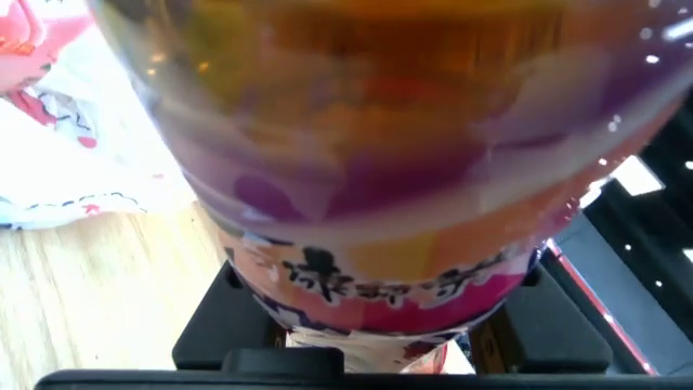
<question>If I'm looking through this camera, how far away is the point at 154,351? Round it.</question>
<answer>Around 11 inches</answer>
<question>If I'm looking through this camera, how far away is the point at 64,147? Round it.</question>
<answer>Around 9 inches</answer>
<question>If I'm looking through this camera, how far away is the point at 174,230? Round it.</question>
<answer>Around 15 inches</answer>
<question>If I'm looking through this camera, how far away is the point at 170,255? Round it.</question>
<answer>Around 14 inches</answer>
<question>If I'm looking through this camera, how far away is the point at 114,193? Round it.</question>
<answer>Around 10 inches</answer>
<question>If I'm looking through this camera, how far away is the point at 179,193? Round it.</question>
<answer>Around 11 inches</answer>
